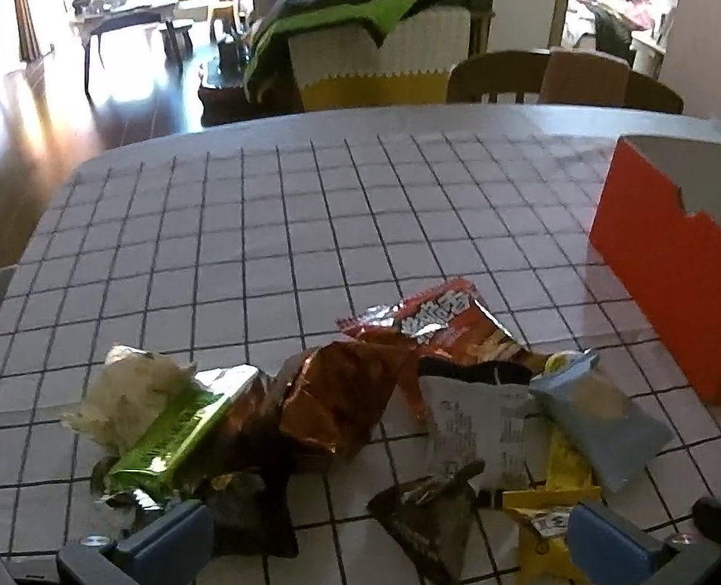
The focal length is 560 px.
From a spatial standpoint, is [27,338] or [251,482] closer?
[251,482]

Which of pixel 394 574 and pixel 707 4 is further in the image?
pixel 707 4

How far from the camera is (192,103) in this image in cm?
280.6

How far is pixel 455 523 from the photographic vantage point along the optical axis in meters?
0.250

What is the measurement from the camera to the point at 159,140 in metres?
0.641

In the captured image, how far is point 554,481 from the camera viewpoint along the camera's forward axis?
287 mm

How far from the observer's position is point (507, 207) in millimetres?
522

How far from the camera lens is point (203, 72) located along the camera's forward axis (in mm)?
2729

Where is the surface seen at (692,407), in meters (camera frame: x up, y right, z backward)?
(-0.075, 0.233, -0.339)

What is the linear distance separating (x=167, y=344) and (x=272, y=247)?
0.422 ft

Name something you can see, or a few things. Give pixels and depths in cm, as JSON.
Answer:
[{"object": "red bag", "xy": [443, 322], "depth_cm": 35.5}, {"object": "blue-grey packet", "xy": [604, 419], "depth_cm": 30.3}, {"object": "white packet", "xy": [477, 430], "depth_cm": 29.1}, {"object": "yellow packet", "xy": [548, 524], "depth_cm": 25.8}, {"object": "green packet", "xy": [167, 434], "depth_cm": 27.7}, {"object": "copper foil bag", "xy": [335, 397], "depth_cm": 28.5}]

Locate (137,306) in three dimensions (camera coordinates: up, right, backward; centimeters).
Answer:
(-0.7, -17.3, -41.1)

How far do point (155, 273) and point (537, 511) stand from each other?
13.43 inches

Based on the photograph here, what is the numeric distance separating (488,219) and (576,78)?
1.830ft

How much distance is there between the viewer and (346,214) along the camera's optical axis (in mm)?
504

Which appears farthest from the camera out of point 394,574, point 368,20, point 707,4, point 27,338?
point 368,20

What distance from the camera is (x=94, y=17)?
2.813 meters

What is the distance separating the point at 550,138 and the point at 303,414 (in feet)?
1.742
